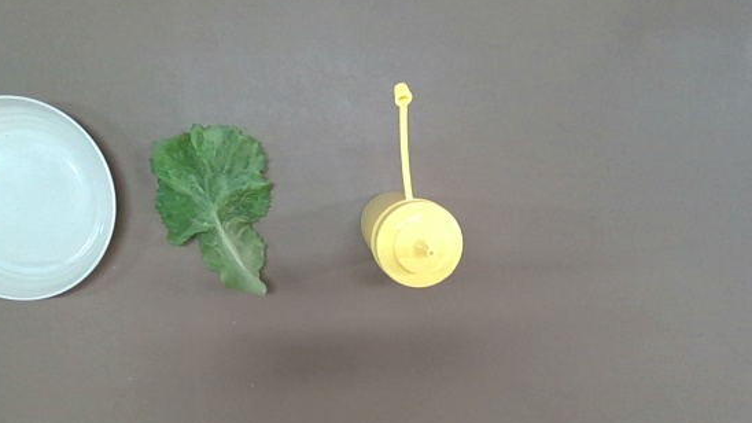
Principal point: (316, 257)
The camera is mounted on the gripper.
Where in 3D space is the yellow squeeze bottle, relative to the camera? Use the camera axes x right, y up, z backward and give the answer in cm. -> 6.6, 1.5, -36.5
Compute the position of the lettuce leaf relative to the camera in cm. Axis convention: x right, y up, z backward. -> -10.0, 6.9, -51.9
